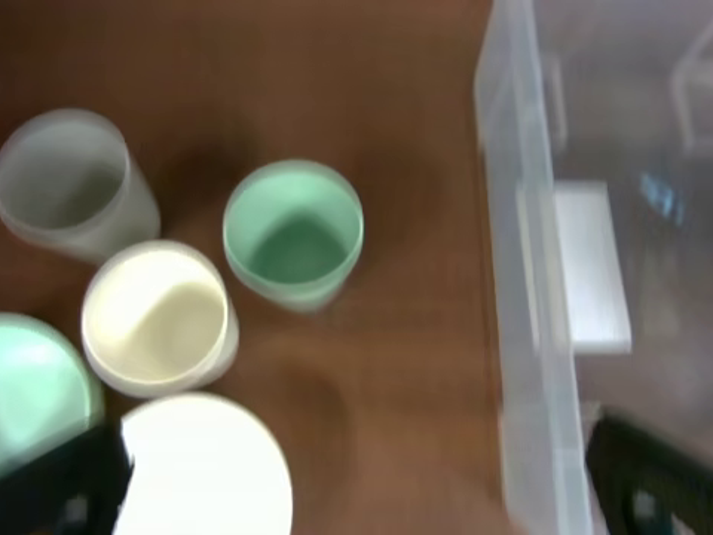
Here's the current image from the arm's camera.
Prompt: Does the gap between the lens and the surface at (459,344) exceed 68 cm?
A. Yes
B. No
Response: B. No

Prompt: What depth would a depth sensor at the camera report for the surface at (375,52)?
A. 73.4 cm
B. 41.0 cm
Response: B. 41.0 cm

Prompt: How far is the surface at (507,286) from me, looking through this camera?
A. 143.7 cm
B. 15.0 cm
C. 67.7 cm
D. 31.9 cm
Response: D. 31.9 cm

Prompt: Along the viewing direction, how far away is the surface at (704,54)?
A. 175.1 cm
B. 38.4 cm
C. 82.1 cm
D. 18.0 cm
Response: B. 38.4 cm

Prompt: Does the surface at (678,27) or the surface at (287,292) sit farther from the camera?
A. the surface at (287,292)
B. the surface at (678,27)
Response: B. the surface at (678,27)

